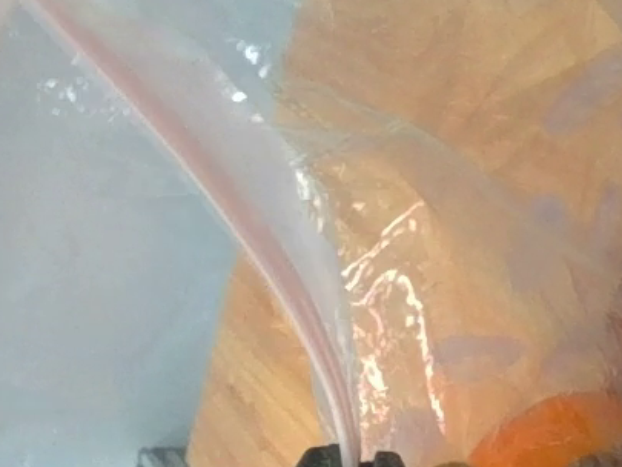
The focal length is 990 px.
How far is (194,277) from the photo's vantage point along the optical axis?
27.80 inches

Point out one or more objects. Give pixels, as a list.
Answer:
- orange fruit [558, 457]

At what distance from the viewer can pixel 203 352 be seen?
0.74 metres

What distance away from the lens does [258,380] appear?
664 millimetres

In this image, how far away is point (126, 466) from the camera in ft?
2.60

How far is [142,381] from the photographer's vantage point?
2.500 feet
